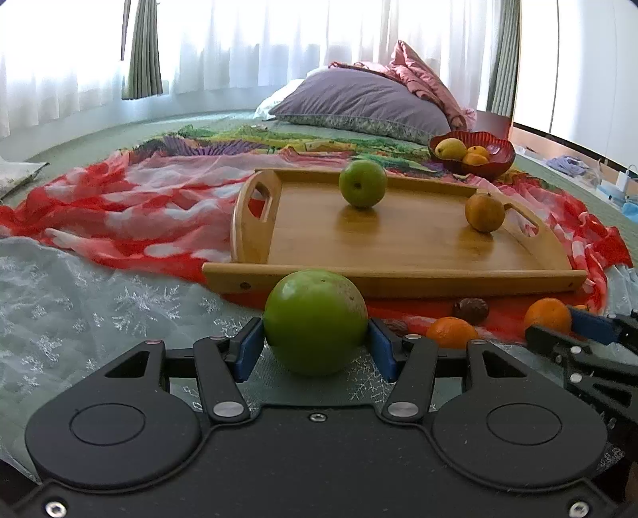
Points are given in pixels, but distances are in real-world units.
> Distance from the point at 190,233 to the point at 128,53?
165cm.
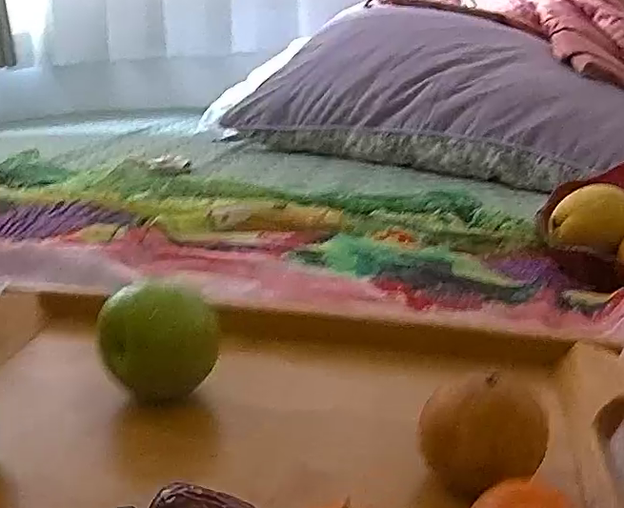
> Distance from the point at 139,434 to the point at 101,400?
4cm.
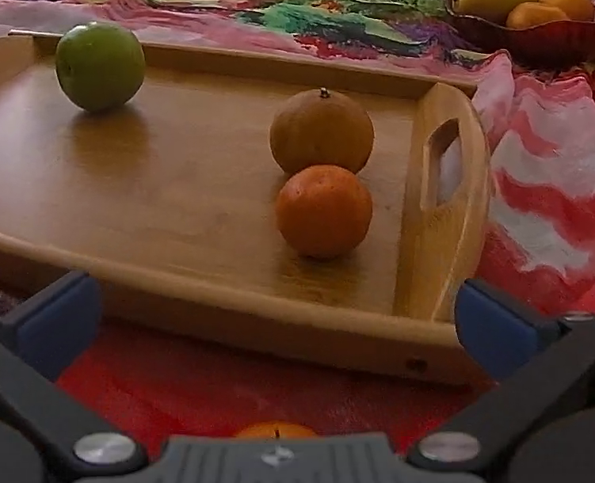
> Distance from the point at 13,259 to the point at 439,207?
20cm.
